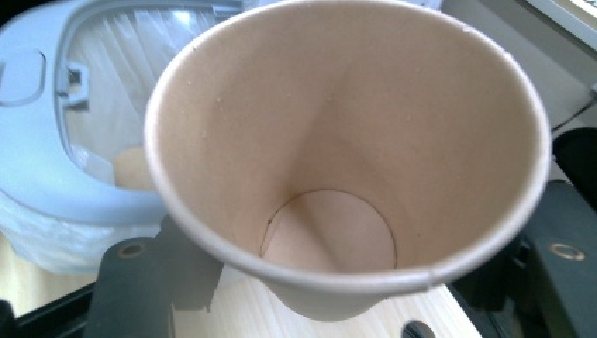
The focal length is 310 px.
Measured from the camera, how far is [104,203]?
5.37 inches

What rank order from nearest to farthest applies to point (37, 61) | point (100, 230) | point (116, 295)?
point (116, 295), point (100, 230), point (37, 61)

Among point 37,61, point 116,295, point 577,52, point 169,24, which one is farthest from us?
point 577,52

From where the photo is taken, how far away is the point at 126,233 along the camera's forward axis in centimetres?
14.0

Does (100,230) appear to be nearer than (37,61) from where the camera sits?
Yes

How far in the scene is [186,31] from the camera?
25.0cm

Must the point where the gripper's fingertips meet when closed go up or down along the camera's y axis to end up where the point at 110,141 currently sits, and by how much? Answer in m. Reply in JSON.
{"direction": "up", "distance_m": 0.030}

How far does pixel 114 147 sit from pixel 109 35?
0.309ft

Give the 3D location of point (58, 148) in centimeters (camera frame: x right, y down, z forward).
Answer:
(-11.2, -0.9, 14.3)

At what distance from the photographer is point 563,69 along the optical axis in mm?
1090

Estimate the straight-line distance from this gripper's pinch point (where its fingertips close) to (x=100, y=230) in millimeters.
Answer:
103

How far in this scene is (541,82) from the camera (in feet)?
3.73

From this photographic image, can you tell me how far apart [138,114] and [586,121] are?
4.547ft

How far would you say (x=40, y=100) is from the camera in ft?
0.51

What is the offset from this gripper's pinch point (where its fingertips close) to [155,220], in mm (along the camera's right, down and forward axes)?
(-74, 17, 28)

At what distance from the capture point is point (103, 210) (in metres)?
0.14

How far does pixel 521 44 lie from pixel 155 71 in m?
1.39

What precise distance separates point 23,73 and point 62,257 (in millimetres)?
99

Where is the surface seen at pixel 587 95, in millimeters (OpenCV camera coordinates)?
(997, -253, 1048)

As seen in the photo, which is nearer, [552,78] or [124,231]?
[124,231]

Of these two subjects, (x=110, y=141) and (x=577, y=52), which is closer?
(x=110, y=141)

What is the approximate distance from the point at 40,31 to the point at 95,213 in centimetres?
12.6

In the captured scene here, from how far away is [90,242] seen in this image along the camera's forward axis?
0.14 meters

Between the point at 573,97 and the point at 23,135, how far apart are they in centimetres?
146.1

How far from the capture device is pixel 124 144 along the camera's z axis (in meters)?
0.28

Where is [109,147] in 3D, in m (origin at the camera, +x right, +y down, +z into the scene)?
(-0.163, -0.019, 0.264)

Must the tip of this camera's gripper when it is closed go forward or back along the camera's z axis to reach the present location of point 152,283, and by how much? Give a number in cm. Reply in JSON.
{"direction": "back", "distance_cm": 5.5}
